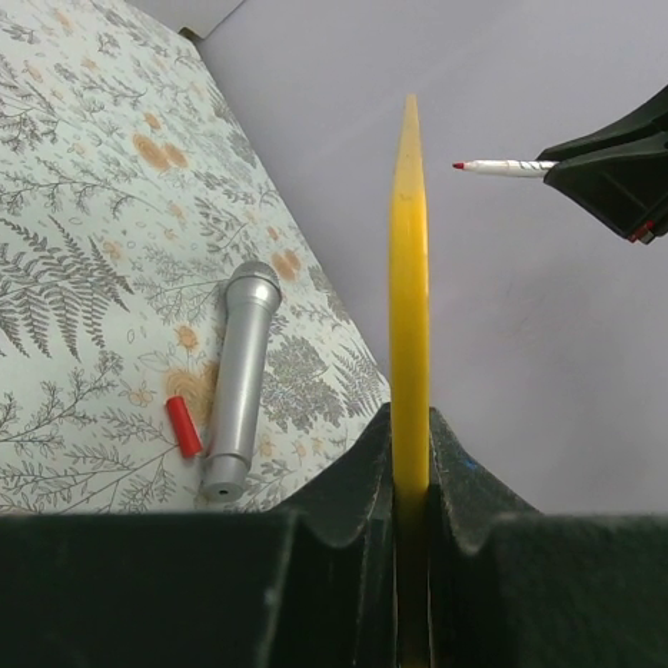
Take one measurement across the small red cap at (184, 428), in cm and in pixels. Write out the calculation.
Actual span ≈ 4.5 cm
Endpoints: (174, 396), (194, 457)
Span in pixels = √((194 - 174)² + (457 - 396)²) = 64 px
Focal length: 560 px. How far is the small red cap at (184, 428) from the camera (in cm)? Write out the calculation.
Distance = focal length × actual span / span in pixels = 560 × 4.5 / 64 = 39.4 cm
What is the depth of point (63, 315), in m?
0.337
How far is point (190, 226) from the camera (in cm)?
51.8
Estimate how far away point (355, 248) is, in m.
0.773
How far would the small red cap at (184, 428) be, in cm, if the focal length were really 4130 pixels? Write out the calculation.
Distance = focal length × actual span / span in pixels = 4130 × 4.5 / 64 = 290.4 cm
